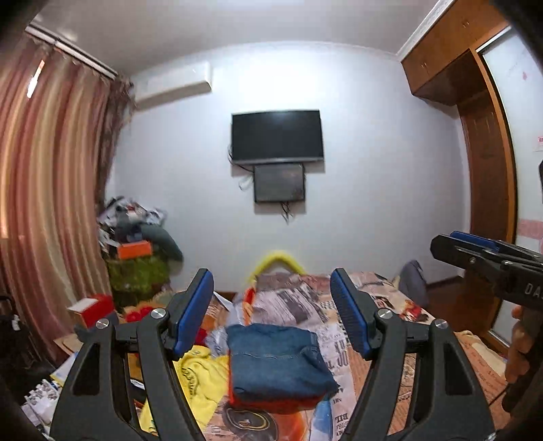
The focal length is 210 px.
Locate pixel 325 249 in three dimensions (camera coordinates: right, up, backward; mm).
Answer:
(442, -251, -1676)

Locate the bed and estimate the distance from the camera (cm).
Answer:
(384,299), 76.6 cm

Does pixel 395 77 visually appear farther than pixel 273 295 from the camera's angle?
Yes

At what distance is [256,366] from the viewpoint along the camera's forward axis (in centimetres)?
39.0

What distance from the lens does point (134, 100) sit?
150.7 centimetres

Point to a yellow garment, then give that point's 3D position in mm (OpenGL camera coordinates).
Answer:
(200,370), at (-188, -398, -419)

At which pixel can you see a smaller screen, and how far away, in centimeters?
[280,183], 157.2 centimeters

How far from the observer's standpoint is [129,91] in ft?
5.11

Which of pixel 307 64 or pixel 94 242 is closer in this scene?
pixel 94 242

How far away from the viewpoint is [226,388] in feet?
1.21

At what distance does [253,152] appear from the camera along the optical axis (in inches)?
61.64

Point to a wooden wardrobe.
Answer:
(475, 101)

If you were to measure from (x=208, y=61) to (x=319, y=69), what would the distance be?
1078 millimetres

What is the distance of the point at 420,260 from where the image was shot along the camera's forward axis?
5.358 ft

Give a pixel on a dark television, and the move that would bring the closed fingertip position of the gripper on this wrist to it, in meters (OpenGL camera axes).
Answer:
(277, 135), offset (0.039, 0.689, -1.415)

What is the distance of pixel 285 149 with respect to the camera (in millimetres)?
1551

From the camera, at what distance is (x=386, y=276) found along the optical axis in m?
1.67

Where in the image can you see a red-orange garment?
[272, 405]

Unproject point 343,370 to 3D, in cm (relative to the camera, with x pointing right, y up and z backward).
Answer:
(18.6, -39.6, -41.4)

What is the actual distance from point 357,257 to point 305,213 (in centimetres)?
59.5

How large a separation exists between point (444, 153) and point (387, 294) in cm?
175.9

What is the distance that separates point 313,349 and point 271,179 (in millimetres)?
1299

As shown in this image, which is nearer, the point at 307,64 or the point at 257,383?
the point at 257,383
